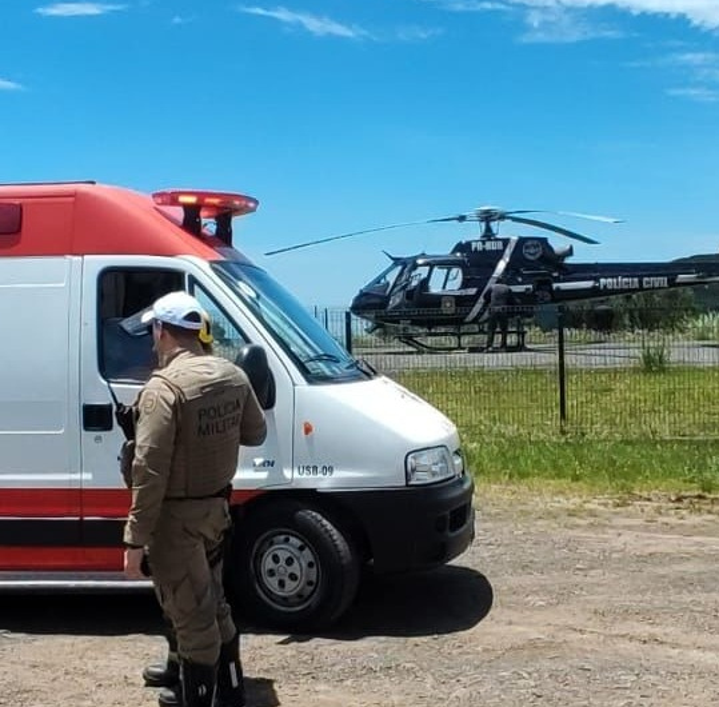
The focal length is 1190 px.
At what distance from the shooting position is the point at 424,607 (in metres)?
7.29

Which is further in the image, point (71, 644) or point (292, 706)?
point (71, 644)

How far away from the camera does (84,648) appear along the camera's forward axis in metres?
6.55

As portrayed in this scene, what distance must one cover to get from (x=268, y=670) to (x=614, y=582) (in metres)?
2.71

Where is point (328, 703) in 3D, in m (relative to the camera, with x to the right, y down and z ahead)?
(-0.14, 1.64, 5.57)

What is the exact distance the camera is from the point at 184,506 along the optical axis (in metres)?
4.89

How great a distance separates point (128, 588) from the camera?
682 cm

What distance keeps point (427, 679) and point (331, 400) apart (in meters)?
1.62

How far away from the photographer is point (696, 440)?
14006 millimetres

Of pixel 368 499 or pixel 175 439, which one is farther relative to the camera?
pixel 368 499

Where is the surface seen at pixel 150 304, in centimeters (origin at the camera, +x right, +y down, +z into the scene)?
(-121, -28, 689)

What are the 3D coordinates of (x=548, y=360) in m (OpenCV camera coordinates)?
(2.99, 0.12, 18.73)

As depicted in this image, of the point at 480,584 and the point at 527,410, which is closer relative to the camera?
the point at 480,584

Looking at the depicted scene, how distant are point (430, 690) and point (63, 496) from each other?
2405mm

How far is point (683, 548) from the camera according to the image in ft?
28.6

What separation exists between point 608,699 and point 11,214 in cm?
424

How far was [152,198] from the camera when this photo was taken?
287 inches

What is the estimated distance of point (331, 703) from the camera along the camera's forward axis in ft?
18.3

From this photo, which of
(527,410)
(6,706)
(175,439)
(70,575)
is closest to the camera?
(175,439)

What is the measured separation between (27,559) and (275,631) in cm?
148

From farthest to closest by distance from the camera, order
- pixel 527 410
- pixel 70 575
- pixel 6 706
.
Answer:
pixel 527 410, pixel 70 575, pixel 6 706

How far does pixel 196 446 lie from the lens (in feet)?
15.9

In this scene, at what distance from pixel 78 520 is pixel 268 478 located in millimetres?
1125
